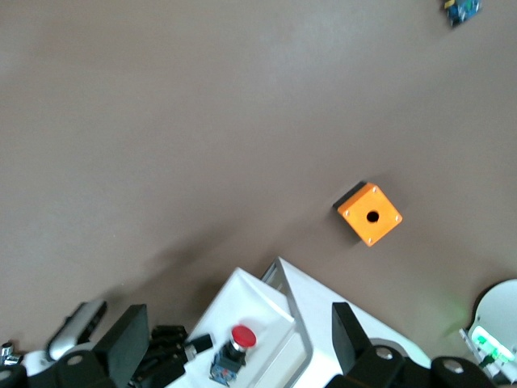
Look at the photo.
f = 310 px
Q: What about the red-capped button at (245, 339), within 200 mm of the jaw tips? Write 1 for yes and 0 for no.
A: 0
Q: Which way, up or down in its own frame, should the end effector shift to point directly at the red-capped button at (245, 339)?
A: down
